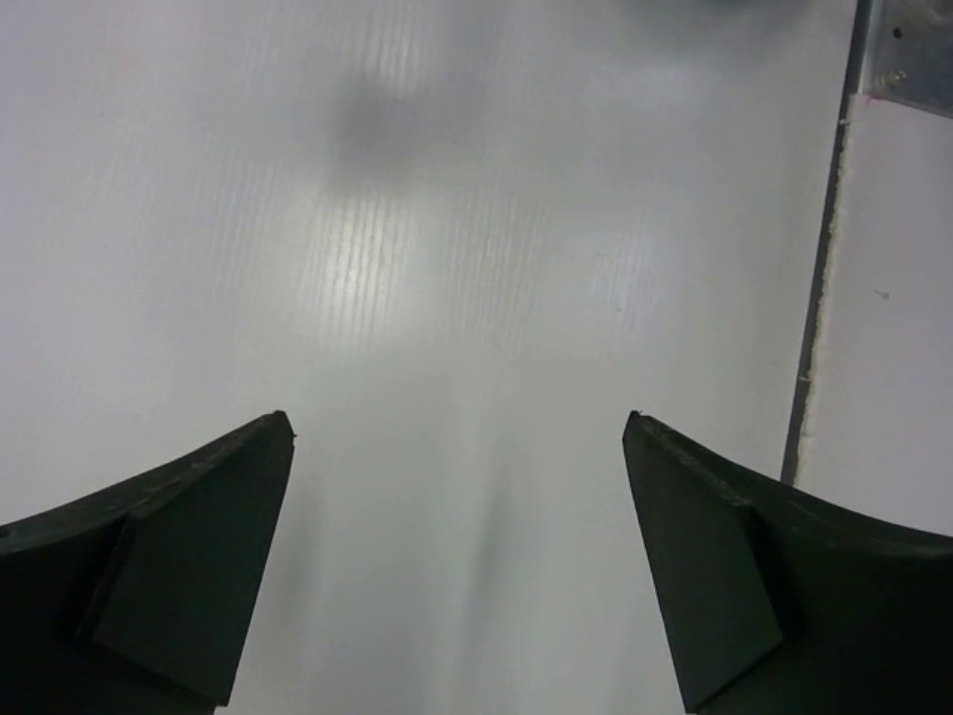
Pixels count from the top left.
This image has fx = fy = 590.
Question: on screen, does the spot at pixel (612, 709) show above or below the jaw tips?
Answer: Below.

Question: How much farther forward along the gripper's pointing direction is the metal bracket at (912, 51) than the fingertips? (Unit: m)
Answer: 0.298 m.

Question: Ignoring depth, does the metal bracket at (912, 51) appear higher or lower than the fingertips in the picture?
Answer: Higher.

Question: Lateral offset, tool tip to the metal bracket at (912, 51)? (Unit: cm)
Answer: 28.0 cm to the right.

